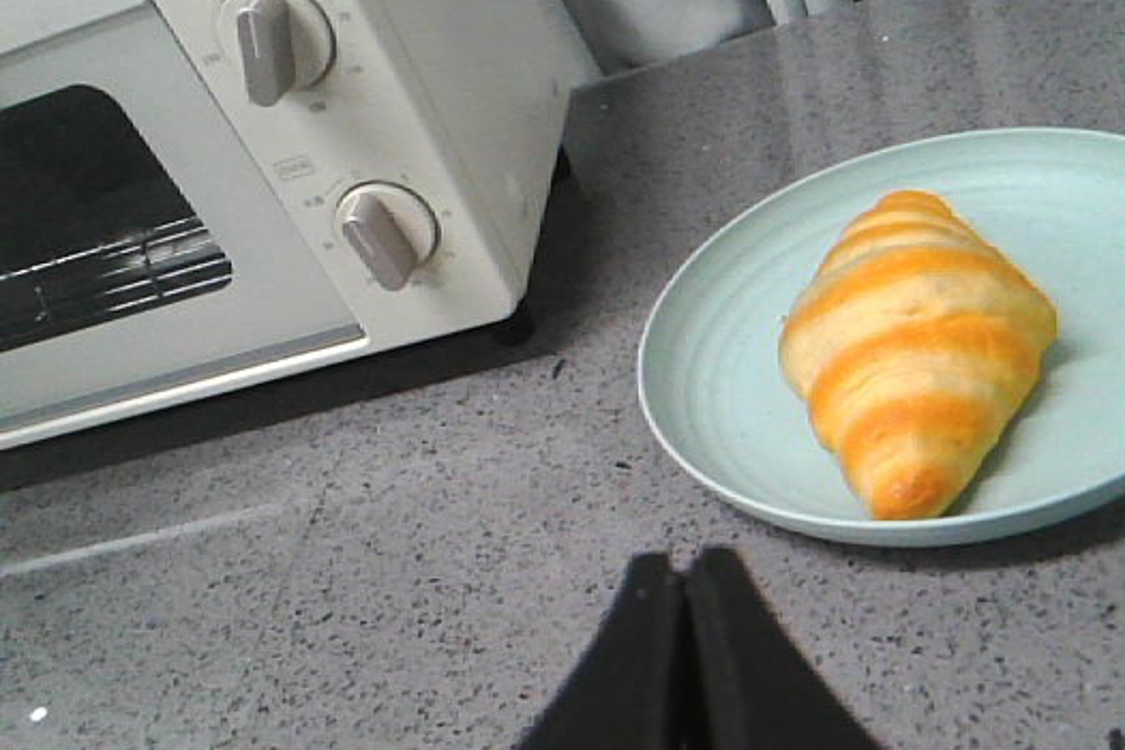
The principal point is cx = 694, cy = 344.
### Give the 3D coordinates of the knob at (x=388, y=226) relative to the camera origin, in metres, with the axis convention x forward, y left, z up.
(0.383, 0.111, 0.043)

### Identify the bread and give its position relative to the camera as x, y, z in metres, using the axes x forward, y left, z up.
(0.299, -0.063, 0.002)

